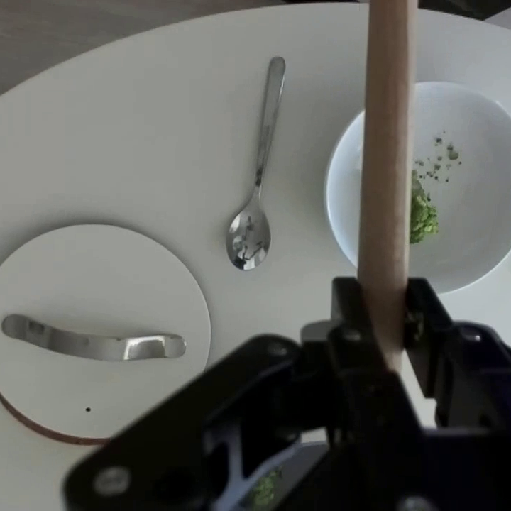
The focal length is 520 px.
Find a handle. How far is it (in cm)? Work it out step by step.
Location: (278, 66)
Edges: (257, 194), (278, 57)
Apparent size = √((278 − 257)² + (194 − 57)²) = 139 px
Actual size ≈ 11.9 cm
Distance from the camera = focal length × actual size ÷ apparent size = 520 × 11.9 ÷ 139 = 44.5 cm
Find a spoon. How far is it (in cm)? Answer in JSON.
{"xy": [250, 231], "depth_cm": 46.6}
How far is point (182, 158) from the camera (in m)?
0.460
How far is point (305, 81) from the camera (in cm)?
45.5
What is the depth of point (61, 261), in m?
0.458
